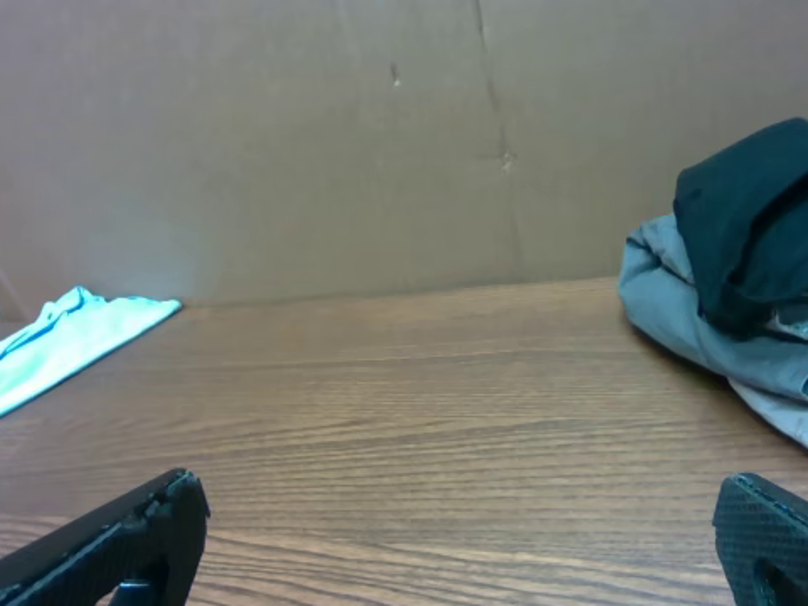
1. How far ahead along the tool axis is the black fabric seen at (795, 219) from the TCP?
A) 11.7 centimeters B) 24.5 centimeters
B) 24.5 centimeters
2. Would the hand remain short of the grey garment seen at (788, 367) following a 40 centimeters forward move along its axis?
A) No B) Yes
A) No
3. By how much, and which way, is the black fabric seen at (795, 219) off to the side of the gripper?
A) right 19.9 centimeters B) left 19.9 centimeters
A) right 19.9 centimeters
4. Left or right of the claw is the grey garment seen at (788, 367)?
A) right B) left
A) right
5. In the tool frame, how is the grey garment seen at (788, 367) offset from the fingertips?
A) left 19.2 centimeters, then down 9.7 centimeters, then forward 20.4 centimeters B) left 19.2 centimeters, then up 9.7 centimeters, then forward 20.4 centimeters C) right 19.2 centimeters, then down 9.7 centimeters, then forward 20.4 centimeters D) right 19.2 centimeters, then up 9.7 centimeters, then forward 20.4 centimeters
C) right 19.2 centimeters, then down 9.7 centimeters, then forward 20.4 centimeters
